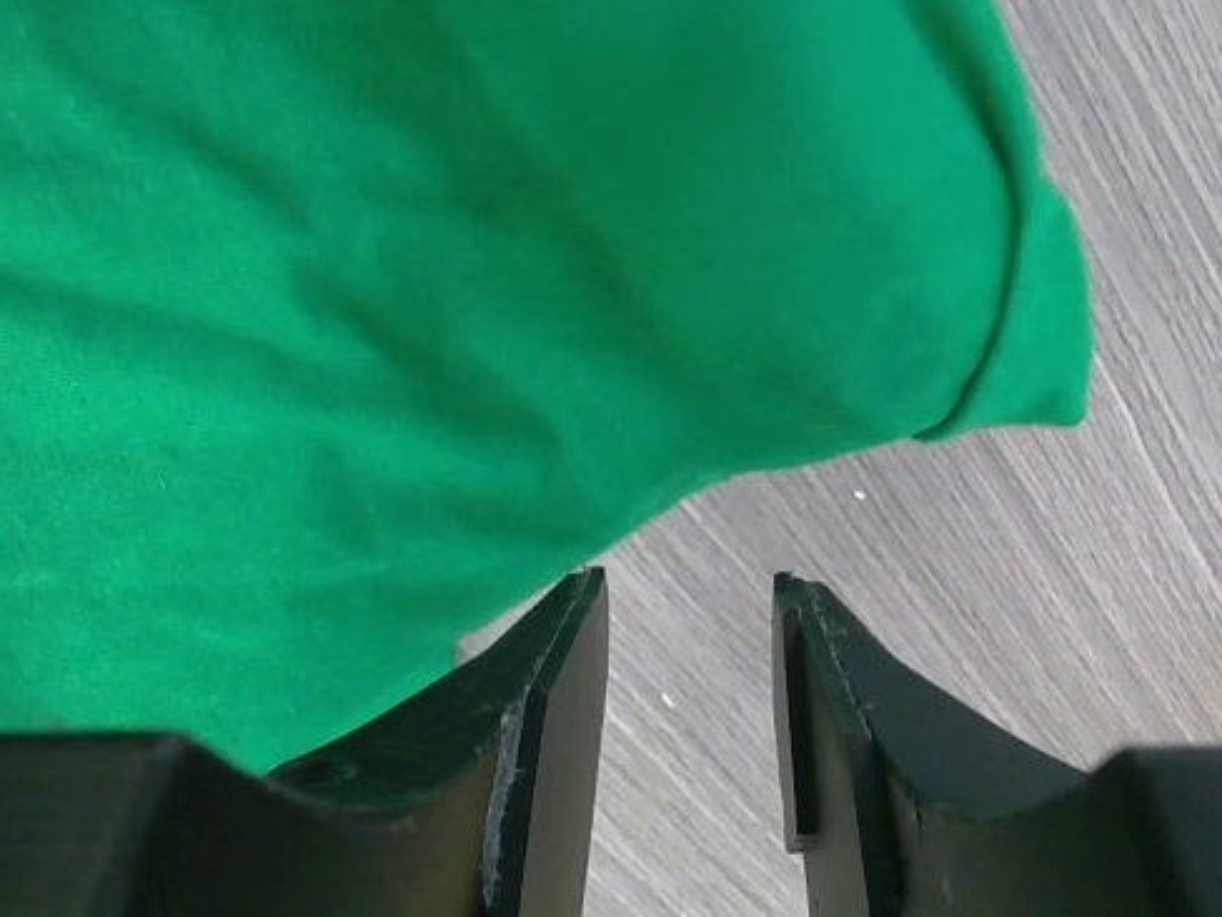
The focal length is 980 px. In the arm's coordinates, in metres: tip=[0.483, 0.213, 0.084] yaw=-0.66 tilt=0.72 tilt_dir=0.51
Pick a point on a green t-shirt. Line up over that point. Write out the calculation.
Green t-shirt: pixel (376, 239)
Where the gripper would land: (630, 538)
Error right in the picture ≈ -0.043 m
Error up in the picture ≈ 0.054 m
Picture right, in the arm's axes = (cos(yaw), sin(yaw)) = (cos(-0.66), sin(-0.66)) = (0.790, -0.613)
Picture up, in the arm's axes = (-sin(yaw), cos(yaw)) = (0.613, 0.790)
Move = error right · picture right + error up · picture up = -0.043 · (0.790, -0.613) + 0.054 · (0.613, 0.790) = (-0.001, 0.069) m
Goal = tip + move = (0.483, 0.213) + (-0.001, 0.069) = (0.482, 0.282) m
Length of the move = √((-0.001)² + 0.069²) = 0.069 m
Lined up already (within 0.02 m)? 0.069 ≥ 0.02, so no
